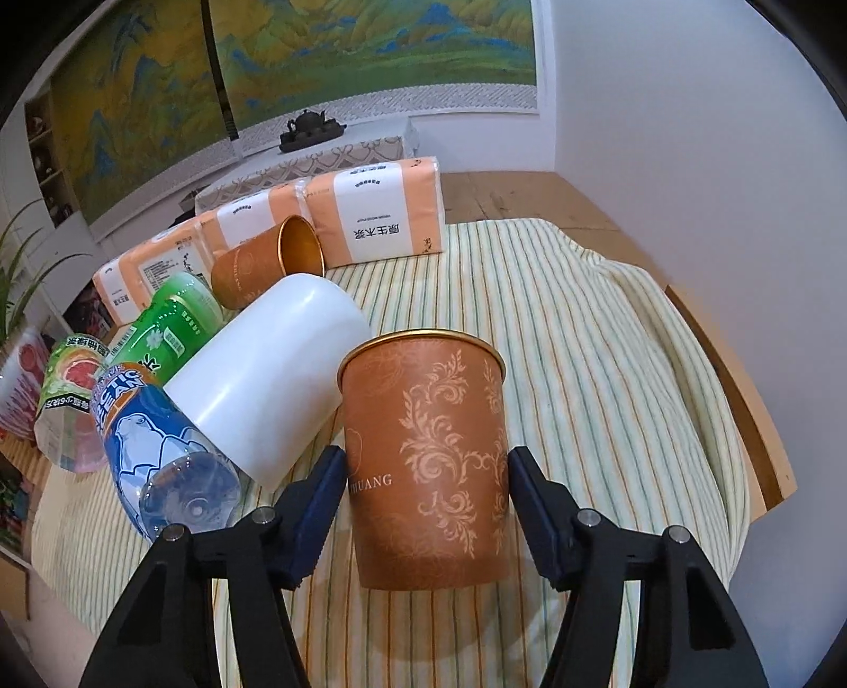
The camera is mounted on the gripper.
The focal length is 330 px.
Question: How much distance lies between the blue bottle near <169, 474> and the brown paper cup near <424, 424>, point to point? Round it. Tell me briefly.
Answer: It's about 11 cm.

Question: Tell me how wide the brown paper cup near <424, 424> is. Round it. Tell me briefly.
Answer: It's about 5 cm across.

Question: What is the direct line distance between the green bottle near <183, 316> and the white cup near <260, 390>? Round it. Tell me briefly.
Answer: The distance is about 15 cm.

